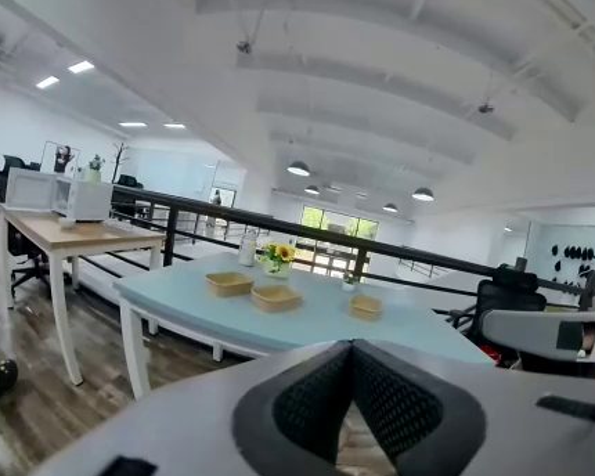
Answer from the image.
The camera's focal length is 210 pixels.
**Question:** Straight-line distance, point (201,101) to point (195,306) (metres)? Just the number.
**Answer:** 3.78

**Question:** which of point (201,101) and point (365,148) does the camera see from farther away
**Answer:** point (365,148)

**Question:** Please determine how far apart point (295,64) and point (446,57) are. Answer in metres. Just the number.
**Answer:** 2.43

